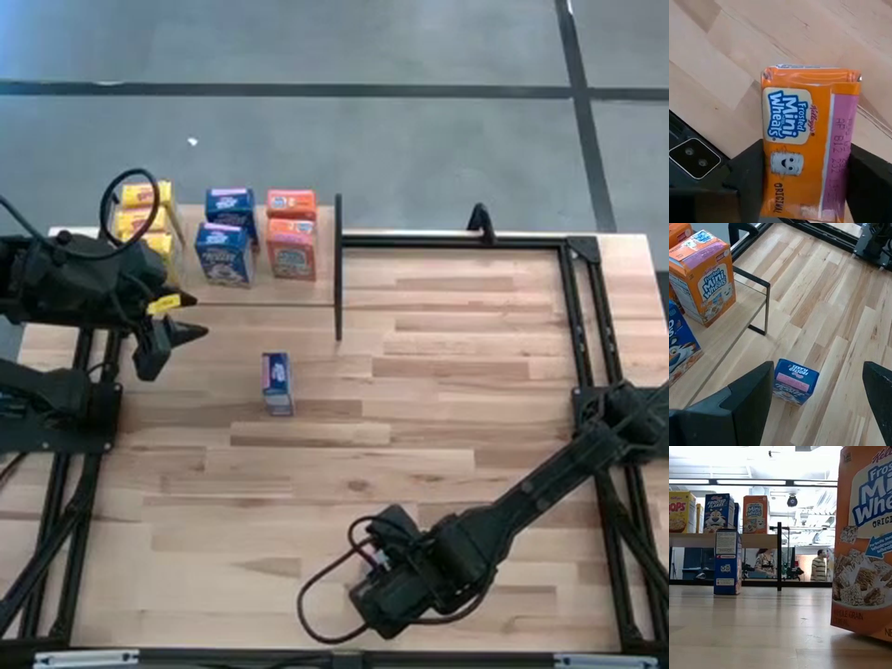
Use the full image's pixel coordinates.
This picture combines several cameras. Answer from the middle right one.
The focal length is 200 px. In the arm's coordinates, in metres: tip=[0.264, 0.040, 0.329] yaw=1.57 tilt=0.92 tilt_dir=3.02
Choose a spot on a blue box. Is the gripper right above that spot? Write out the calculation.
Blue box: at (793, 380)
Where the gripper would land: (780, 436)
Gap right in the image ≈ 0.009 m
Gap up in the image ≈ 0.070 m
Image right, in the arm's axes = (cos(yaw), sin(yaw)) = (cos(1.57), sin(1.57)) = (0.001, 1.000)
Image up, in the arm's axes = (-sin(yaw), cos(yaw)) = (-1.000, 0.001)
Move = gap right × image right + gap up × image up = 0.009 × (0.001, 1.000) + 0.070 × (-1.000, 0.001) = (-0.070, 0.009) m
Target = tip + move = (0.264, 0.040) + (-0.070, 0.009) = (0.194, 0.049) m
Distance to move = √((-0.070)² + 0.009²) = 0.071 m
Lined up (within 0.02 m)? 0.071 ≥ 0.02, so no
